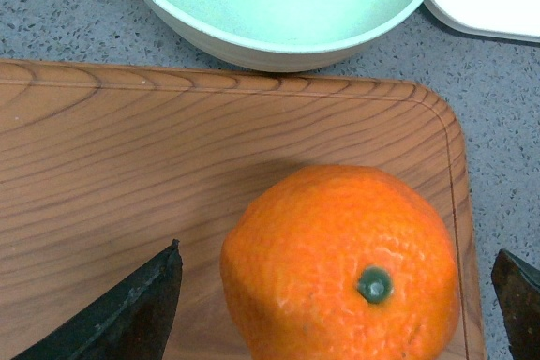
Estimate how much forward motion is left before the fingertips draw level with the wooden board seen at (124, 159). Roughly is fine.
Projected onto the approach axis, the distance from the fingertips to the wooden board seen at (124, 159) comes to 6 centimetres.
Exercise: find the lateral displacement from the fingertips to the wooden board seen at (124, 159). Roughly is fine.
Laterally, the wooden board seen at (124, 159) lies away from the gripper tips by 8 centimetres to the left.
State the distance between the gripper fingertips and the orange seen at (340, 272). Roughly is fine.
The orange seen at (340, 272) lies roughly 1 centimetre from the fingertips.
